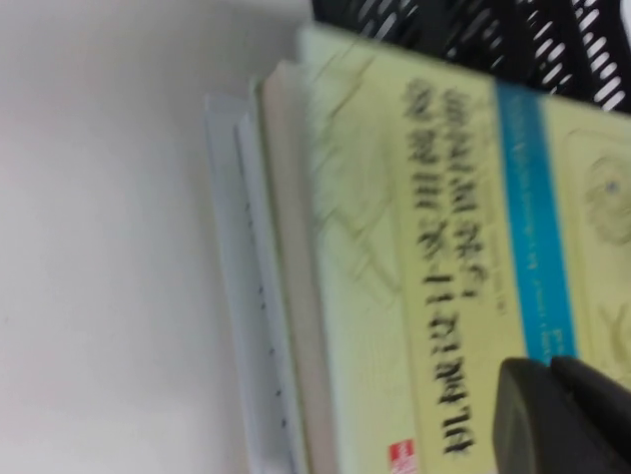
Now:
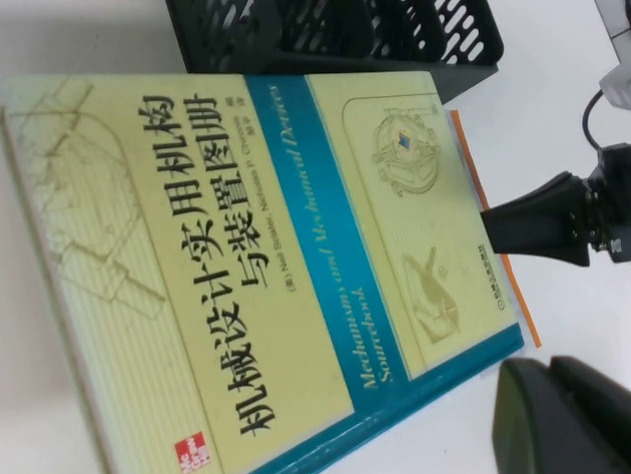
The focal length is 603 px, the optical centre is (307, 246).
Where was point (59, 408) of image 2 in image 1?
[159, 425]
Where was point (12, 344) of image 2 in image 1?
[122, 348]
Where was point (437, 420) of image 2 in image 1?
out of view
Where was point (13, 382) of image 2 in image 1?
[118, 389]
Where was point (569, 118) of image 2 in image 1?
out of view
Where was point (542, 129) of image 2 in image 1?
out of view
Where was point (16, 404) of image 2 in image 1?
[117, 414]
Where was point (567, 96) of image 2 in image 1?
out of view
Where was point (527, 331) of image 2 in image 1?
hidden
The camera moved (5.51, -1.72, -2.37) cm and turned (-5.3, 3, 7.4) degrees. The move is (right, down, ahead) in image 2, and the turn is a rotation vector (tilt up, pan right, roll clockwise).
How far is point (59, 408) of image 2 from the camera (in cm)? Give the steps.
In image 1: (159, 425)
Lens distortion: small
Without the rotation = (159, 425) rotated by (5.3, -3, -7.4) degrees = (150, 387)
Parallax in x = 150 - 59 = 91 px
Pixels from centre = 150 - 307 = -157 px
Depth = (focal length * move right - pixels from centre * move ahead) / parallax = (603 * 5.51 - (-157) * (-2.37)) / 91 = (3322.53 - 372.09) / 91 = 2950.44 / 91 = 32.4 cm
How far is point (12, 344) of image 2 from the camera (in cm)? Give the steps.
In image 1: (122, 348)
Lens distortion: small
Without the rotation = (122, 348) rotated by (5.3, -3, -7.4) degrees = (101, 318)
Parallax in x = 101 - 12 = 89 px
Pixels from centre = 101 - 307 = -206 px
Depth = (focal length * move right - pixels from centre * move ahead) / parallax = (603 * 5.51 - (-206) * (-2.37)) / 89 = (3322.53 - 488.22) / 89 = 2834.31 / 89 = 31.8 cm
